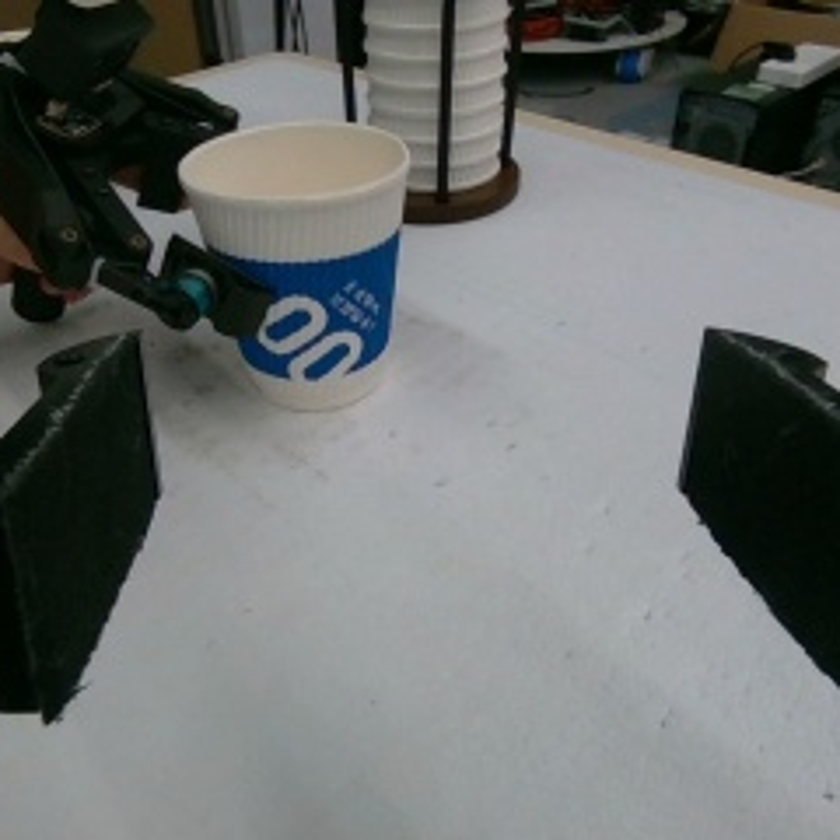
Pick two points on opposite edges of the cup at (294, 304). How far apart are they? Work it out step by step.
True size ≈ 10.9 cm
Opposite edges: (294, 124), (294, 407)
Size in pixels = 407 − 124 = 283 px
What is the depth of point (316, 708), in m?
0.202
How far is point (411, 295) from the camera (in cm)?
36.8
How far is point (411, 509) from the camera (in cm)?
25.7
